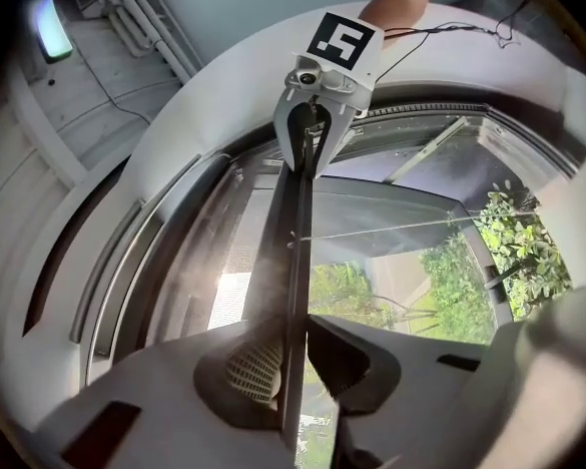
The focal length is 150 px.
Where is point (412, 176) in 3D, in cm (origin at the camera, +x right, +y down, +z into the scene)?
(37.2, -18.6, 38.5)

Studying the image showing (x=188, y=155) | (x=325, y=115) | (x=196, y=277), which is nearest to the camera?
(x=325, y=115)

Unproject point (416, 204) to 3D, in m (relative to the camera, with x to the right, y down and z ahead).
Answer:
(0.416, -0.105, 0.422)

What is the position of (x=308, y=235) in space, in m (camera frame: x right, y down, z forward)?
(0.014, 0.000, 0.137)

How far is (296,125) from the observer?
0.589 ft

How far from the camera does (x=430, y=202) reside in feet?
1.337

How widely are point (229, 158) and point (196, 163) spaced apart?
0.134 meters

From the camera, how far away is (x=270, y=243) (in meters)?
0.129

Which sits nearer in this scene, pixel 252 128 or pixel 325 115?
pixel 325 115

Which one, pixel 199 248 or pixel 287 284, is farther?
pixel 199 248

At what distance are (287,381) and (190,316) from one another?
20.9 cm

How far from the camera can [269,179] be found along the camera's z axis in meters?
0.439

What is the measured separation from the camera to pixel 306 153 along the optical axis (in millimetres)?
200

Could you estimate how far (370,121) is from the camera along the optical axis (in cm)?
28.2

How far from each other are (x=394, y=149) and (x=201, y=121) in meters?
0.564

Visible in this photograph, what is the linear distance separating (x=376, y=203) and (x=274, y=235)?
1.383ft

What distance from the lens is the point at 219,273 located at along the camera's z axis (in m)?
0.281

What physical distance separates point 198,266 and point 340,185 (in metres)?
0.410

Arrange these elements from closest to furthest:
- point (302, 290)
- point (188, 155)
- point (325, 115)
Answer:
point (302, 290) → point (325, 115) → point (188, 155)

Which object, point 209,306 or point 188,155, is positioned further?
point 188,155

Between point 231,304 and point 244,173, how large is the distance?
35.8 centimetres

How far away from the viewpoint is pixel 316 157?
7.13 inches

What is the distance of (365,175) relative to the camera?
420 millimetres
